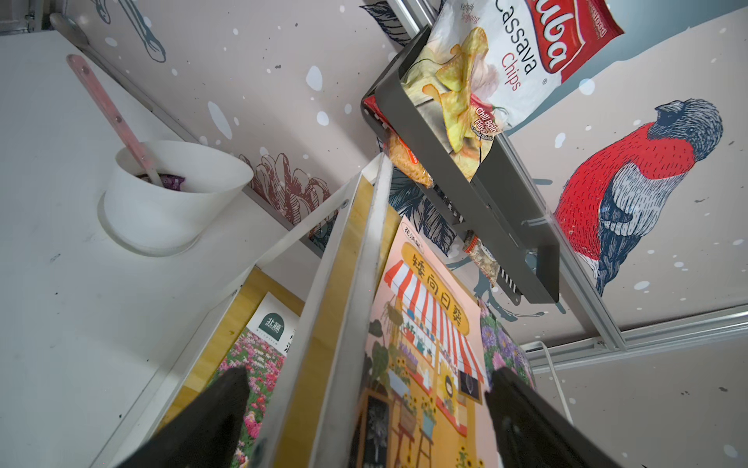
Moving sideways, through which edge could the white bowl at (169, 195) leave the frame after the shorter trip: right or left?
1: right
2: left
-> 2: left
When the white bowl at (169, 195) is dragged toward the photo's centre, which side of it trails, right or left?
1: right
2: left
-> 2: left
